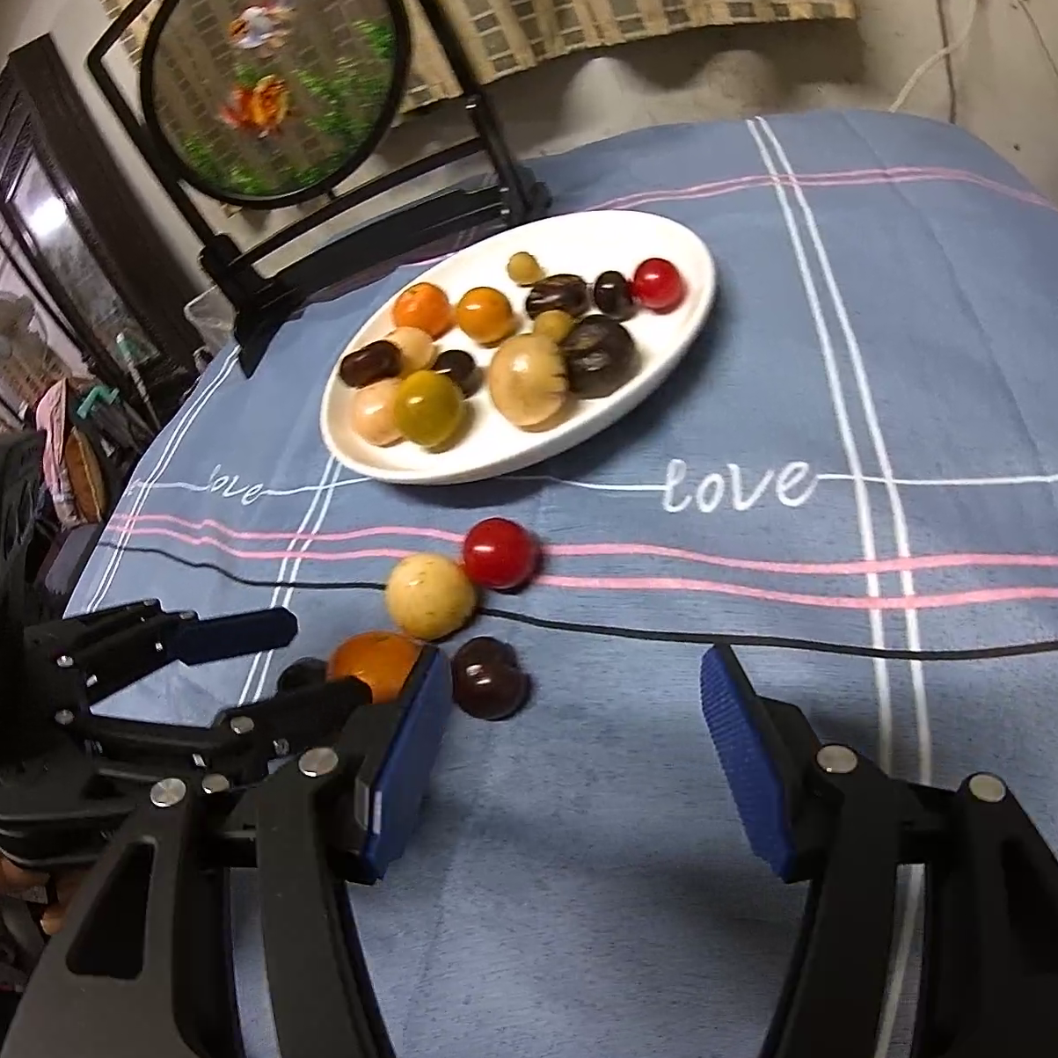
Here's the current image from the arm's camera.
Q: The red tomato at <499, 549> width?
A: 3.2 cm.
Q: What's the depth of the dark cherry at <377, 362> in this frame?
A: 29.4 cm.
Q: For this image, determine the depth of the blue cloth.
A: 20.7 cm.
Q: Now find how far the dark cherry at <377, 362> is from the red tomato at <499, 549>.
A: 15.5 cm.
